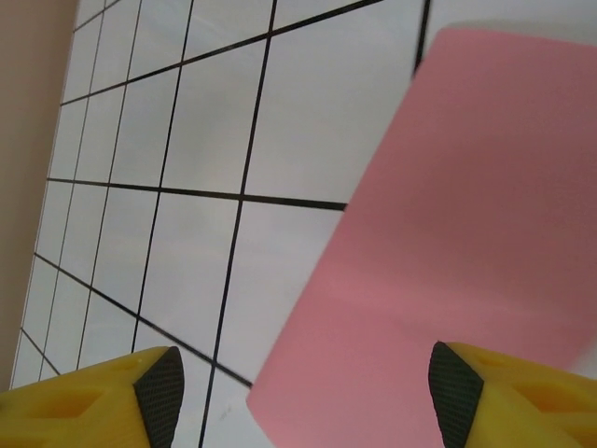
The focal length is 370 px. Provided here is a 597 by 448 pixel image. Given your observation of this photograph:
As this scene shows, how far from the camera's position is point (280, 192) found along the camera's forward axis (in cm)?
19.9

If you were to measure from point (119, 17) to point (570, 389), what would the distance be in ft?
1.552

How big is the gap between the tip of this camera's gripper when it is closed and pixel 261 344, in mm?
107

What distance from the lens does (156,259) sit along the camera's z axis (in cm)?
27.7

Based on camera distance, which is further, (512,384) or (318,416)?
(318,416)

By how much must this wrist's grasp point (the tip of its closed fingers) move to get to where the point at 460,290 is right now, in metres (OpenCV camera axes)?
(0.057, -0.012, 0.040)

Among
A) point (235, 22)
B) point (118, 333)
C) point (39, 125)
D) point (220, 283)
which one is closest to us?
point (220, 283)

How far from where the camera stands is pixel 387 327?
5.90 inches

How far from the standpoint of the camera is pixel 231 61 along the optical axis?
24.3cm

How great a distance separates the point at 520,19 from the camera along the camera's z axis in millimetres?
131

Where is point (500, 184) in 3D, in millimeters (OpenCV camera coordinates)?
(71, -15, 129)

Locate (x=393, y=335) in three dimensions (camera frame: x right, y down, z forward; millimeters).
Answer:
(38, 43, 148)

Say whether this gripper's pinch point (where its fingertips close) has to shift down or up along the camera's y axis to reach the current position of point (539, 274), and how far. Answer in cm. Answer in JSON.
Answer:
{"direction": "up", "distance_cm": 1.9}

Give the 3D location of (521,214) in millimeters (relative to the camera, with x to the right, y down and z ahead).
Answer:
(75, -5, 123)

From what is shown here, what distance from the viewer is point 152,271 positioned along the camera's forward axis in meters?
0.278

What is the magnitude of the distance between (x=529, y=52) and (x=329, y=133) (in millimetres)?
86

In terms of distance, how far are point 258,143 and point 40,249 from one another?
409mm

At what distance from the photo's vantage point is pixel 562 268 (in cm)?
11.4

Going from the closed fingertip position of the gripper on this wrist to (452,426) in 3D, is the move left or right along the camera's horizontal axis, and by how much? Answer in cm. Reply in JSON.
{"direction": "right", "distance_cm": 3.2}

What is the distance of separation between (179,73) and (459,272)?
25.6cm

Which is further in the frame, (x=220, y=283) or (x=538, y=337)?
(x=220, y=283)

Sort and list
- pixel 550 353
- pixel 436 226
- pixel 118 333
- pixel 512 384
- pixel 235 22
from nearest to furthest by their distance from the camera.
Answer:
1. pixel 512 384
2. pixel 550 353
3. pixel 436 226
4. pixel 235 22
5. pixel 118 333

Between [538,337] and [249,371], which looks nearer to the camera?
[538,337]

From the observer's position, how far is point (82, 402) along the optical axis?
71 mm

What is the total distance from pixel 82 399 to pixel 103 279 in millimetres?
297

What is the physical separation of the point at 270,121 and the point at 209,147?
0.058m

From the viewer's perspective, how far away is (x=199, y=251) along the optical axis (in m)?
0.242
